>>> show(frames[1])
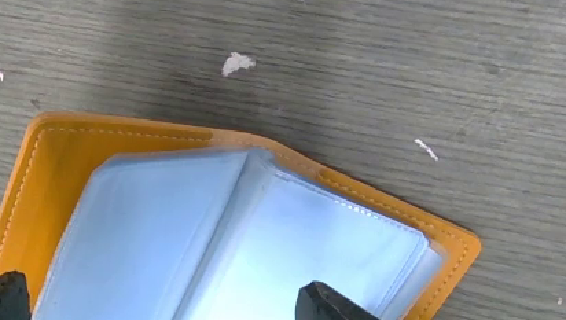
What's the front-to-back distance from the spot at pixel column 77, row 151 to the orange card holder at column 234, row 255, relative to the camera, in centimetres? 5.9 centimetres farther.
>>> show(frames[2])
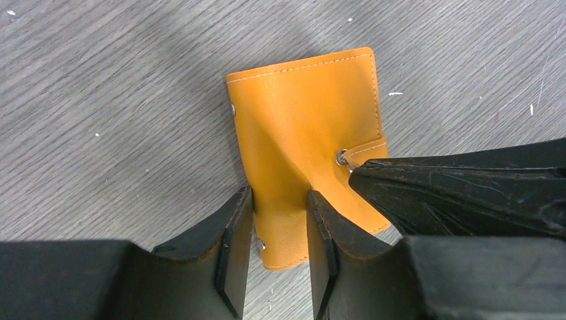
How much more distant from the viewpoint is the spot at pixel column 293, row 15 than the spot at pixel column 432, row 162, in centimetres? It's 3.3 centimetres farther away.
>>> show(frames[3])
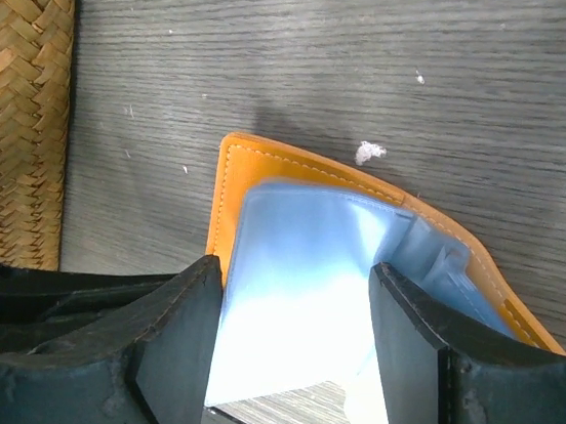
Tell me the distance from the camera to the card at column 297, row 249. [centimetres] Approximately 13.3 centimetres.
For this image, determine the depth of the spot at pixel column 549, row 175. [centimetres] That's 10.5 centimetres.
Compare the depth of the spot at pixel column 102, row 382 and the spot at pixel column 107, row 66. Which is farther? The spot at pixel column 107, row 66.
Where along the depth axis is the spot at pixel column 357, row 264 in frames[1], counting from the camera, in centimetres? I'd estimate 19.9 centimetres.
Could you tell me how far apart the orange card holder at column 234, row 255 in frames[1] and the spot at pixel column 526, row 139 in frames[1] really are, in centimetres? About 9.7 centimetres apart.
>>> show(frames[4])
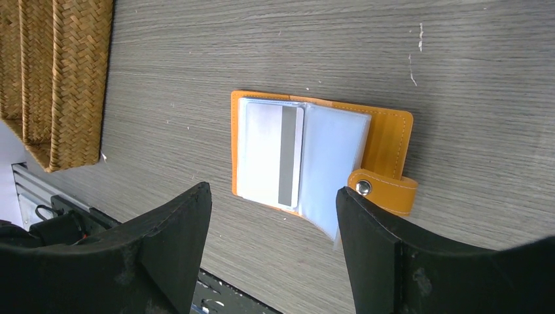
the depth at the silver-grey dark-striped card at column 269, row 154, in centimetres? Roughly 24.5 centimetres from the viewpoint.
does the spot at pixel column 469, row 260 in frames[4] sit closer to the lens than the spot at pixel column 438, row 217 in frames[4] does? Yes
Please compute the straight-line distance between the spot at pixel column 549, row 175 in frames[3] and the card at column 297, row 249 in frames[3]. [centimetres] About 7.0 centimetres, straight-line.
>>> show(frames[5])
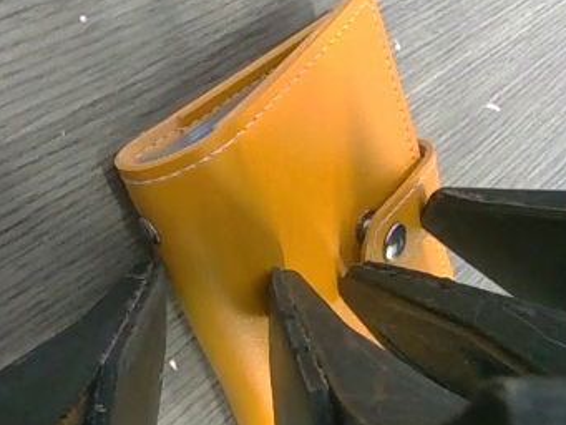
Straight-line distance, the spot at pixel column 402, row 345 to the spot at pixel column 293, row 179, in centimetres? It's about 4.4 centimetres.
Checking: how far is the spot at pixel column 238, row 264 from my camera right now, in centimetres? 14.6 centimetres.
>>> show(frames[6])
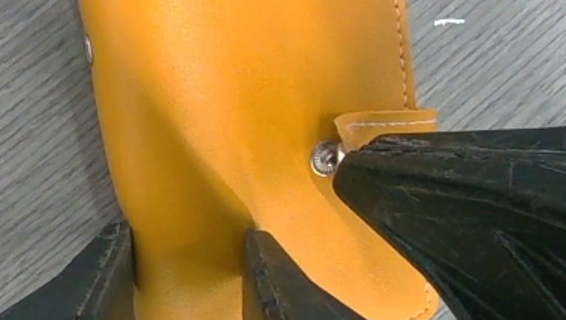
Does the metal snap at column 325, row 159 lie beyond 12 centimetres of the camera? Yes
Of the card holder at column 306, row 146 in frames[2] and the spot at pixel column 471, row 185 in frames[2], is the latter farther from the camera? No
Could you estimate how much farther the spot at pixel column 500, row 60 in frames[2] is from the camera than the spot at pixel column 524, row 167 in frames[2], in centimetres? That's about 10.6 centimetres.
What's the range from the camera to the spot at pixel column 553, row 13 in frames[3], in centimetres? About 9.0 centimetres.
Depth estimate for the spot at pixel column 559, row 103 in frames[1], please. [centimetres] The camera is 19.1 centimetres from the spot at pixel column 559, row 103 in frames[1].
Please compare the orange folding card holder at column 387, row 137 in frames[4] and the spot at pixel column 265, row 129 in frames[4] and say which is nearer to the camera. The orange folding card holder at column 387, row 137 in frames[4] is closer to the camera.
